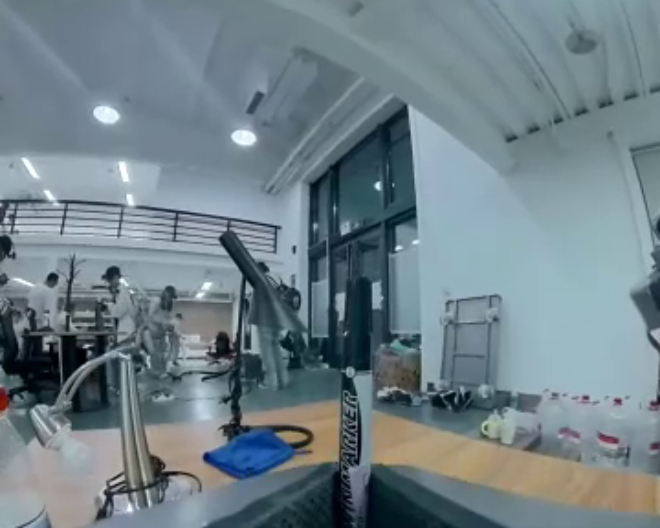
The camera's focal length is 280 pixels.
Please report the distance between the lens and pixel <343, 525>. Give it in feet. Around 0.2 feet
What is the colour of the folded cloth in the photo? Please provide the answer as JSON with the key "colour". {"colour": "blue"}
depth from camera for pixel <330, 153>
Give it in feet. Around 18.0 feet
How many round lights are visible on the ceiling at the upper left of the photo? There are two round lights on the ceiling at the upper left.
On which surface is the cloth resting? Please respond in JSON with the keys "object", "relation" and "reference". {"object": "cloth", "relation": "on", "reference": "wooden tabletop"}
